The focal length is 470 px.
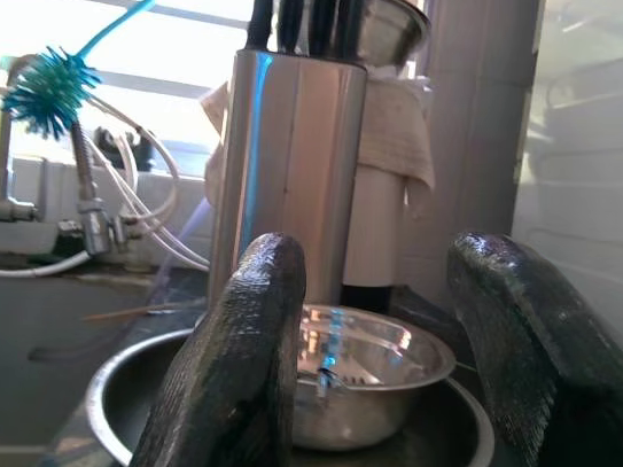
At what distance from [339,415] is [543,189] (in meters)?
0.39

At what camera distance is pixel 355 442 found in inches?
8.97

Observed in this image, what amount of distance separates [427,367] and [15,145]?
570 millimetres

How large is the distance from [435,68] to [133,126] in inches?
16.80

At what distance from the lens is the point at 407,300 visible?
0.58m

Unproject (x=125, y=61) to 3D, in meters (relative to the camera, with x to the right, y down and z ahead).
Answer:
(-0.260, -0.241, 0.627)

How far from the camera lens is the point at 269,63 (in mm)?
341

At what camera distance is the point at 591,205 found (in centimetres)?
42.0

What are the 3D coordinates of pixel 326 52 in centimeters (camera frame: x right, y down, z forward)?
(1.3, -16.1, 39.1)

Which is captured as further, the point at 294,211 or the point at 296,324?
the point at 294,211

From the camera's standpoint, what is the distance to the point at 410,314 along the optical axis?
0.52 m

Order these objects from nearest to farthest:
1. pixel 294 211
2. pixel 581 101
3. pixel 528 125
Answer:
pixel 294 211
pixel 581 101
pixel 528 125

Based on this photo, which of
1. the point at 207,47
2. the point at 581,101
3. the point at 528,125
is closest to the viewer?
the point at 581,101

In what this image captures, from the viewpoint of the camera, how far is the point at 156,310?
0.45 m

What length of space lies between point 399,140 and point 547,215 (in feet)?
0.60

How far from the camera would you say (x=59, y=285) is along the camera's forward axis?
0.56 meters

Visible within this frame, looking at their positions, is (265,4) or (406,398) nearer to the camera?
(406,398)

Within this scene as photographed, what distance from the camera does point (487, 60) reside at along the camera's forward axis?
0.65m

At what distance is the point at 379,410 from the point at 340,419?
0.067ft

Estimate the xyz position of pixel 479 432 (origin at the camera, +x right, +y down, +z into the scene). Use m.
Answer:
(0.081, 0.096, 0.216)

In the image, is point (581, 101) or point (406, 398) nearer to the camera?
point (406, 398)

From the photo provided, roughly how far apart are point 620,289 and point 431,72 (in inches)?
15.87

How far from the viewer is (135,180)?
24.36 inches
